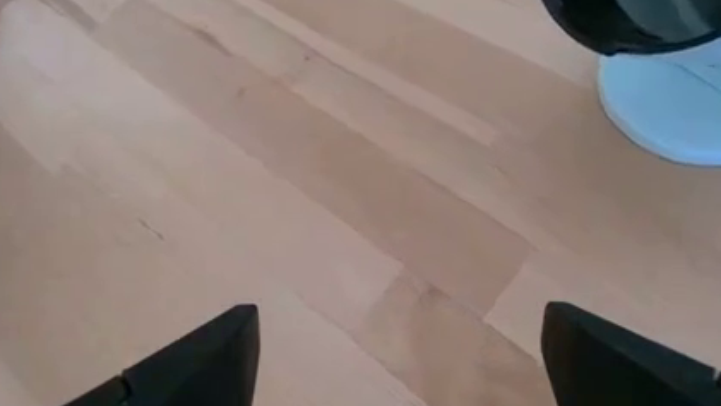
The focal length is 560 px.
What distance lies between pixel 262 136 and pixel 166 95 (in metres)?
0.09

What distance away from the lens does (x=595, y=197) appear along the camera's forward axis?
0.926 feet

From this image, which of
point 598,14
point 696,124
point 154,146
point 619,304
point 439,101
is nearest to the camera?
point 598,14

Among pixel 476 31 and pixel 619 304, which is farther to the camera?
pixel 476 31

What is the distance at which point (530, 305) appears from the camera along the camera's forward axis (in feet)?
0.87

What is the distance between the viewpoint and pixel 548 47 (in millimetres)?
329

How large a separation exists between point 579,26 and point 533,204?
0.360ft

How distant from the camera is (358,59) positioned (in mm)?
359

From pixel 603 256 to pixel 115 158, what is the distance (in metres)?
0.30

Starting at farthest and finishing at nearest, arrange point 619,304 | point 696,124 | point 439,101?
1. point 439,101
2. point 696,124
3. point 619,304

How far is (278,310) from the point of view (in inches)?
11.59

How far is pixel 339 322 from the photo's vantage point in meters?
0.28

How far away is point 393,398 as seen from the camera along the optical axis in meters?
0.26

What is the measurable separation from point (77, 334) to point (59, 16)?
27.4cm

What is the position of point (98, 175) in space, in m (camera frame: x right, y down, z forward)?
(-0.173, -0.018, 0.366)

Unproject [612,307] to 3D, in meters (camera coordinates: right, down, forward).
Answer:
(0.117, 0.049, 0.257)

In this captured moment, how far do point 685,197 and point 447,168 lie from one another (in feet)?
0.39

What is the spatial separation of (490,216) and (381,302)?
72mm

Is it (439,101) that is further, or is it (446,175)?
(439,101)

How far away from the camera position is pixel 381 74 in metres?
0.35

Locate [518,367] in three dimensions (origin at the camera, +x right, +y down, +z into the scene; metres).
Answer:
(0.073, 0.076, 0.254)

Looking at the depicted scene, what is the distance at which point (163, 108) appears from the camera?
37.9cm

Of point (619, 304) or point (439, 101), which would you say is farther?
point (439, 101)
